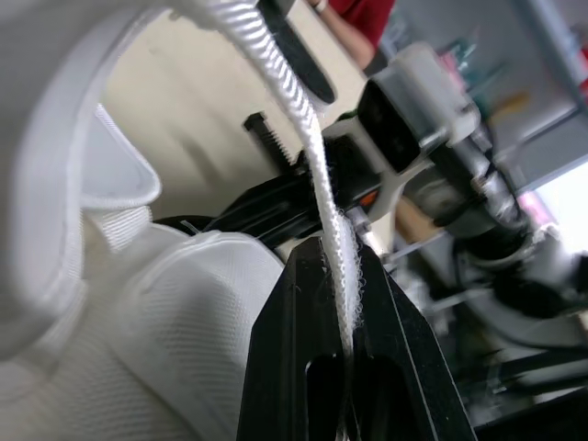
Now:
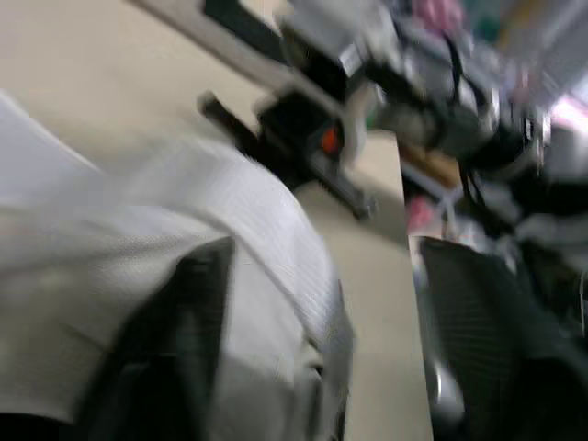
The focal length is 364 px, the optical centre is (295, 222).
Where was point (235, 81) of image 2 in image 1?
[271, 107]
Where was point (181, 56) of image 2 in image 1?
[229, 67]
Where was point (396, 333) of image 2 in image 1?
hidden
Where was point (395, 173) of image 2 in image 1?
[388, 236]
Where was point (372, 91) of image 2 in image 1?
[417, 174]
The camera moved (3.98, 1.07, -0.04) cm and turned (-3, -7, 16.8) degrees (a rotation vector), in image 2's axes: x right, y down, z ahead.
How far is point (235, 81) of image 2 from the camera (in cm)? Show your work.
Same point in image 1: (271, 107)
Lens distortion: small
With the camera's turn undone = (271, 107) rotated by (3, 7, -16.8) degrees = (279, 92)
Parallax in x = 279 − 235 = 44 px
Pixels from centre = 279 − 295 = -16 px
Depth = (focal length × move right − pixels from centre × move ahead) / parallax = (364 × 3.98 − (-16) × (-0.04)) / 44 = (1448.72 − 0.64) / 44 = 1448.08 / 44 = 32.9 cm
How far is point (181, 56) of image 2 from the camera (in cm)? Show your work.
Same point in image 1: (229, 67)
Lens distortion: small
With the camera's turn undone = (229, 67) rotated by (3, 7, -16.8) degrees = (228, 67)
Parallax in x = 228 − 181 = 47 px
Pixels from centre = 228 − 295 = -67 px
Depth = (focal length × move right − pixels from centre × move ahead) / parallax = (364 × 3.98 − (-67) × (-0.04)) / 47 = (1448.72 − 2.68) / 47 = 1446.04 / 47 = 30.8 cm
